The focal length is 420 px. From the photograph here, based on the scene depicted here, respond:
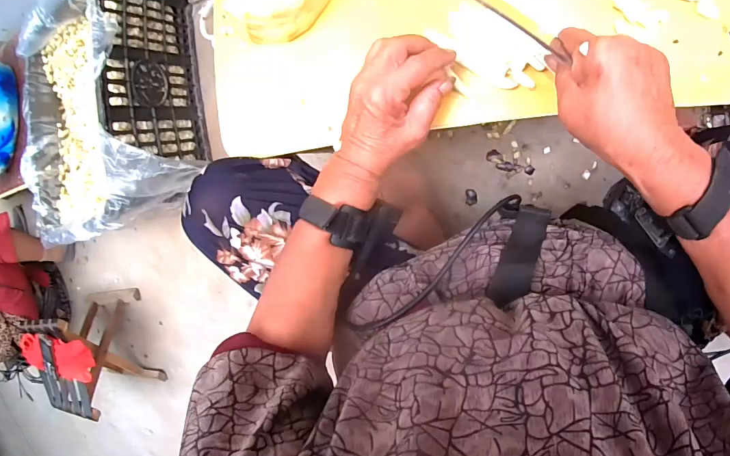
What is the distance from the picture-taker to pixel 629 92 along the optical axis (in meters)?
0.199

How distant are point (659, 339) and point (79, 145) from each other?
1107mm

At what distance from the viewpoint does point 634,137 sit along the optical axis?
204 millimetres

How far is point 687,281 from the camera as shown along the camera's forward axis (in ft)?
0.941

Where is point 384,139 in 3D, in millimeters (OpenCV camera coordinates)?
(16, -74, 347)

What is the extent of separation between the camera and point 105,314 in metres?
1.109

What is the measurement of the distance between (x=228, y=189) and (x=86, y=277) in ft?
3.650

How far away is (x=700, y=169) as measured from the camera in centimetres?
19.5

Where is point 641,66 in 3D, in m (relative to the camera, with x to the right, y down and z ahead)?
(0.162, -0.100, 0.200)

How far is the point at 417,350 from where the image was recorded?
10.45 inches

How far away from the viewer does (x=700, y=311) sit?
273mm

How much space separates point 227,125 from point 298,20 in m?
0.158

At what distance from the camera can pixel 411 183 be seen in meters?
0.707

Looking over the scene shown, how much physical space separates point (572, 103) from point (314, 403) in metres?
0.264

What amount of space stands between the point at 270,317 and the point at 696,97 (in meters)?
0.447

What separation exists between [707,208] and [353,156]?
277 millimetres

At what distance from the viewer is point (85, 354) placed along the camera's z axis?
2.655ft

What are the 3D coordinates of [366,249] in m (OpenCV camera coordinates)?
(0.002, 0.021, 0.412)
